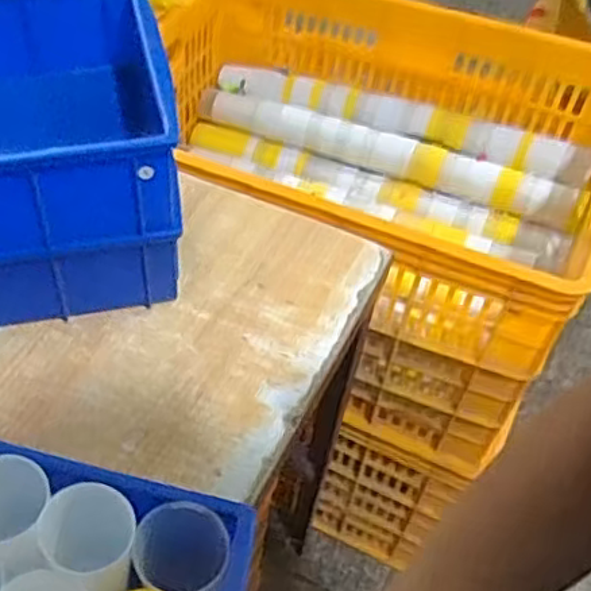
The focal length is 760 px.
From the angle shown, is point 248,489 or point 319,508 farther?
point 319,508

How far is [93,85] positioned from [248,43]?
497 millimetres

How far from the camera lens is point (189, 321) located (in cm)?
74.0

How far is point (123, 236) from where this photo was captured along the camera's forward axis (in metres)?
0.66

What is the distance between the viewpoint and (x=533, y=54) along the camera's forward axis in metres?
1.14

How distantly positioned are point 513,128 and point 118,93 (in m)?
0.63

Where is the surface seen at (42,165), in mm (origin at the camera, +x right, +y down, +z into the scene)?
(-201, -104, 586)

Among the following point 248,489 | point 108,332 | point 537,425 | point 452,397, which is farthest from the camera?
point 452,397

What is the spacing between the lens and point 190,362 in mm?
708

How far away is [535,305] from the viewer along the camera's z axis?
851 mm

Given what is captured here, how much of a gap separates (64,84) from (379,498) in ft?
2.67

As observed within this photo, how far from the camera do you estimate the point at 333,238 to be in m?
0.84

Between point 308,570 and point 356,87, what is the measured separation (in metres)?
0.84

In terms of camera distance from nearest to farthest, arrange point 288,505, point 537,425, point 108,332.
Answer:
point 537,425 → point 108,332 → point 288,505

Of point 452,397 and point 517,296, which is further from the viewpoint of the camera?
point 452,397

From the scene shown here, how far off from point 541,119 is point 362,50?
0.942 feet

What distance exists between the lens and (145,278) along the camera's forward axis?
2.332ft

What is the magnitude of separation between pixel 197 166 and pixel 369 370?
0.36 m

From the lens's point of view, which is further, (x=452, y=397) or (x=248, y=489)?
(x=452, y=397)

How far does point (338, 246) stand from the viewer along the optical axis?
834mm

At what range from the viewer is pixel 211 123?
49.87 inches

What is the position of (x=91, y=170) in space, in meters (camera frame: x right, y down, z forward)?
(-0.166, -0.102, 0.604)

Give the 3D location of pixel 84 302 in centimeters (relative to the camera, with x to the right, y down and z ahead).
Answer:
(-20.6, 0.7, 72.0)
